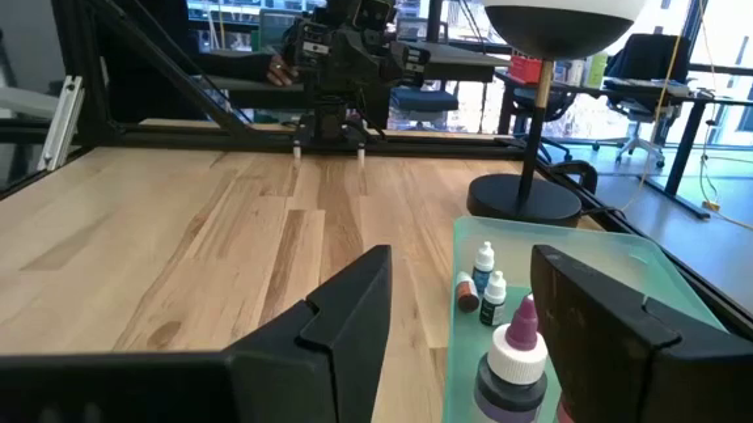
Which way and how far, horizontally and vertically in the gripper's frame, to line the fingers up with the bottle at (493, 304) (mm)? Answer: right by 45 mm, down by 160 mm
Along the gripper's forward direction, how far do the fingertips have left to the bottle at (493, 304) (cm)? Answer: 20.3 cm
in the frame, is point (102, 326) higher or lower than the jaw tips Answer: lower
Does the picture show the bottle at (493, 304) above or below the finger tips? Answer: below
